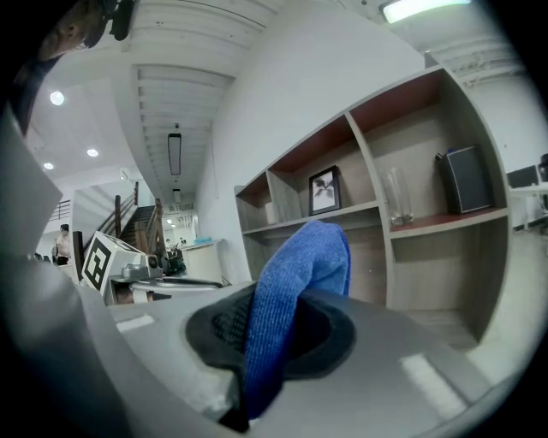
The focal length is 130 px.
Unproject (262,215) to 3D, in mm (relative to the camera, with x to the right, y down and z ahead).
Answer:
(-75, -27, 751)

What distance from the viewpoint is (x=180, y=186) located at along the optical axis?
10.705 feet

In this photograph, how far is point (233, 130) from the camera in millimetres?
1061

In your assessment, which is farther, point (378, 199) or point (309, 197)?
point (309, 197)

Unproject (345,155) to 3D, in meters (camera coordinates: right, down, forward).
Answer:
(0.224, -0.206, 0.357)

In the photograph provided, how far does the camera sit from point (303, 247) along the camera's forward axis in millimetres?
87

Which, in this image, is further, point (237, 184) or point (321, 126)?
point (237, 184)

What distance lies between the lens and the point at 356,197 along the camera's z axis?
0.36 metres

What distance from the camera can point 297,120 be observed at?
0.50 m

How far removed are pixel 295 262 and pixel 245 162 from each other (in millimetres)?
991

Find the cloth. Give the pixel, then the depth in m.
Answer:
(304, 256), 0.083 m

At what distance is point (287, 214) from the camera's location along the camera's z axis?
0.47 metres

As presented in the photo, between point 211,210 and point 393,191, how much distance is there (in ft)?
7.01

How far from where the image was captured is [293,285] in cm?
7.2

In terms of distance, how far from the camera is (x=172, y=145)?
4.715ft

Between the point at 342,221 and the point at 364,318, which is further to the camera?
the point at 342,221

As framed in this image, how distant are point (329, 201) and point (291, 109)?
50.2 cm

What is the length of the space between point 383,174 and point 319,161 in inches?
8.69
